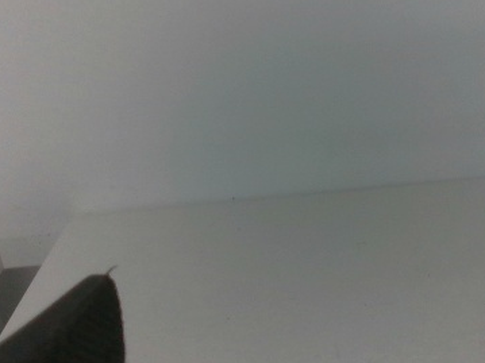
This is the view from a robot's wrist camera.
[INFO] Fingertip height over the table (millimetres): 213
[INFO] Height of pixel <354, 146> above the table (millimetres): 45
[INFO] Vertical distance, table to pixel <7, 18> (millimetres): 212
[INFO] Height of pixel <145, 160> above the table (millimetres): 54
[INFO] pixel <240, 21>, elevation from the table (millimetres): 189
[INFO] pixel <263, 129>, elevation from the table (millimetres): 75
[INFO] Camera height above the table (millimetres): 284
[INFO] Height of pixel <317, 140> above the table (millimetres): 57
